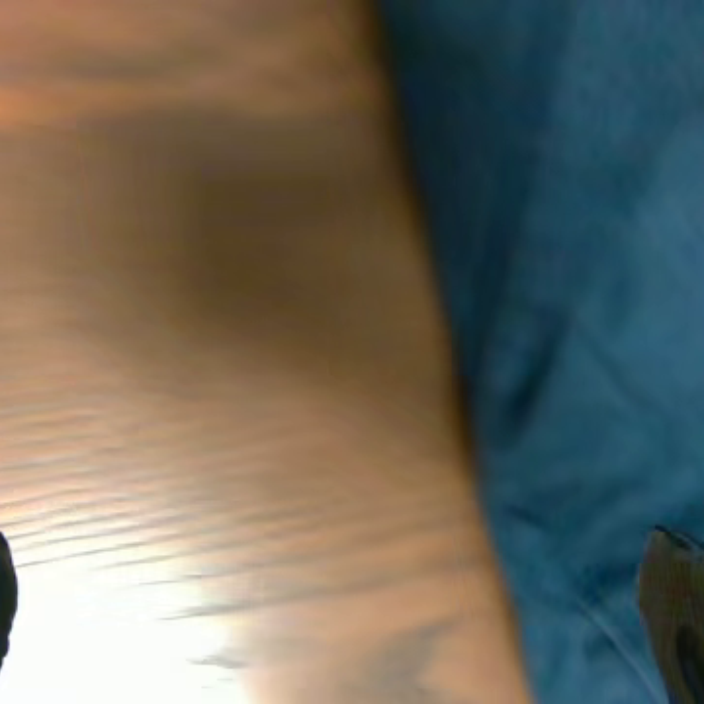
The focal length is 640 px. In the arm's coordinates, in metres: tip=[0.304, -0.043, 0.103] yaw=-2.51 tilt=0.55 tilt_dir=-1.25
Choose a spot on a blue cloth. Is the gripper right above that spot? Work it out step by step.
Blue cloth: at (681, 153)
Spot straight below the gripper: (258, 488)
Gap right in the image ~ 0.149 m
Gap up in the image ~ 0.119 m
Image right, in the arm's axes = (cos(yaw), sin(yaw)) = (cos(-2.51), sin(-2.51)) = (-0.807, -0.590)
Image up, in the arm's axes = (-sin(yaw), cos(yaw)) = (0.590, -0.807)
Move = gap right * image right + gap up * image up = 0.149 * (-0.807, -0.590) + 0.119 * (0.590, -0.807) = (-0.050, -0.184) m
New position = tip + move = (0.304, -0.043) + (-0.050, -0.184) = (0.254, -0.227) m
Distance to move = sqrt((-0.050)**2 + (-0.184)**2) = 0.191 m
Lined up (within 0.02 m)? 0.191 >= 0.02, so no
